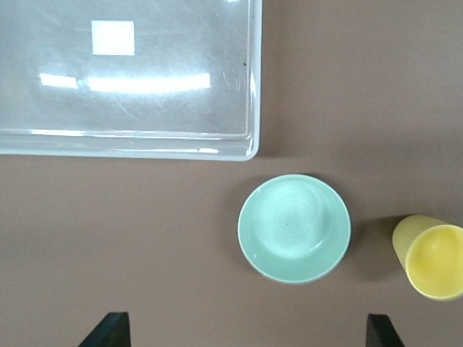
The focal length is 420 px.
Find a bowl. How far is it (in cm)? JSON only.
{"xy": [294, 228], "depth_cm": 48.8}
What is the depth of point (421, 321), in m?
0.509
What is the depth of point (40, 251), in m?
0.490
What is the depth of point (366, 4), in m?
0.445
